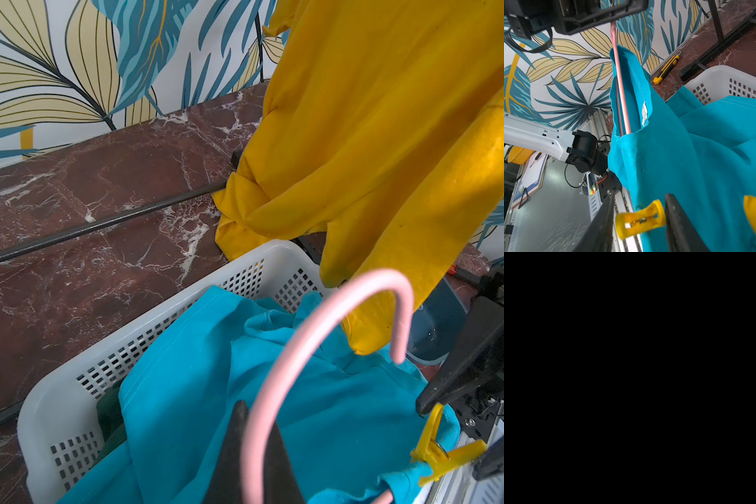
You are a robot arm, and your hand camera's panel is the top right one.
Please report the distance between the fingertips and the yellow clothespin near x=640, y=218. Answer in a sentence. Measured at the fingertips, my distance to the yellow clothespin near x=640, y=218 is 0.9 centimeters.
